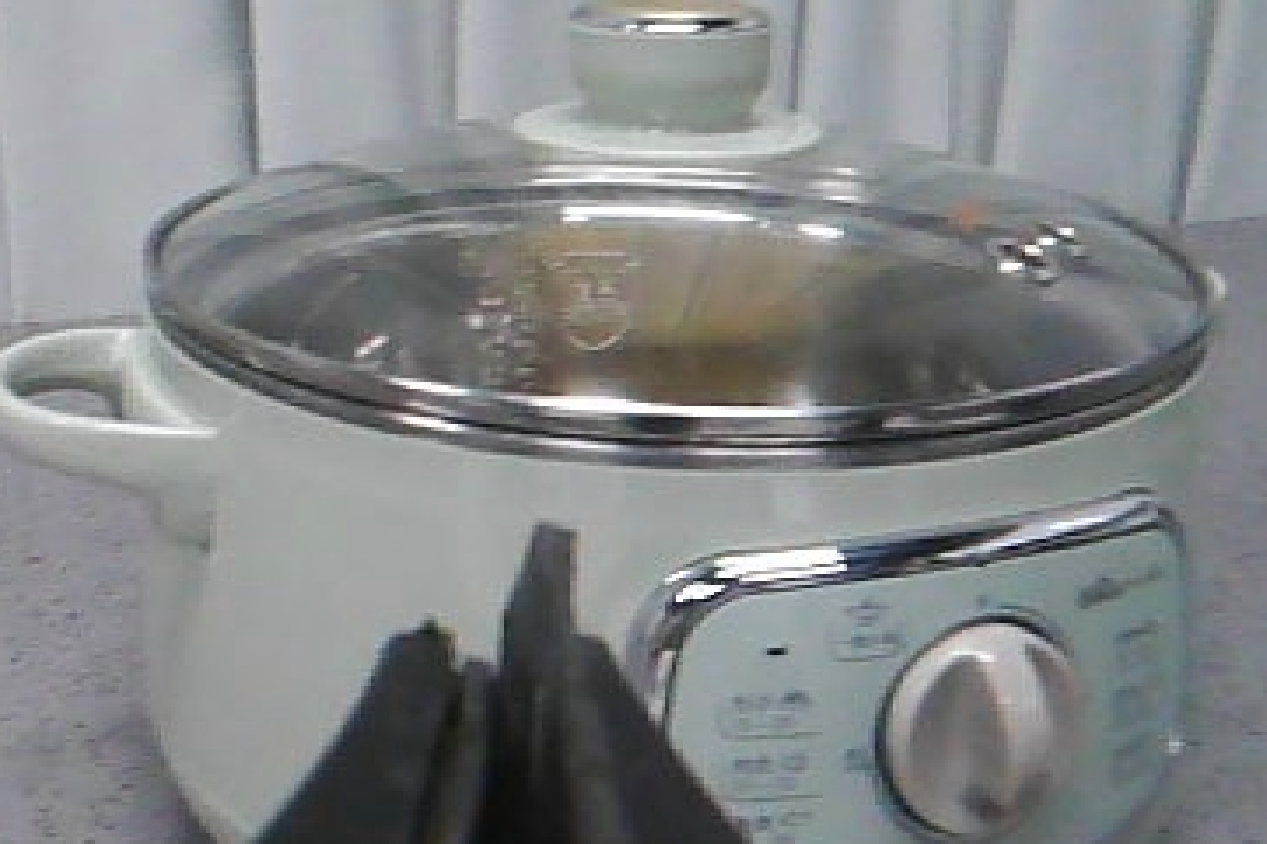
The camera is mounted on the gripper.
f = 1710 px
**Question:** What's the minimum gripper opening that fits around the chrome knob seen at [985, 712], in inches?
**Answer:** Approximately 1.5 inches.

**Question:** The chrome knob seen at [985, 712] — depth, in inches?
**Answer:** Approximately 11.7 inches.

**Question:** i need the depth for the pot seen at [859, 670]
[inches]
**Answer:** Maybe 11.7 inches.

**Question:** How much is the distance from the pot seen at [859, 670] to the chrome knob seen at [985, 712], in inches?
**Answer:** It comes to 0.9 inches.

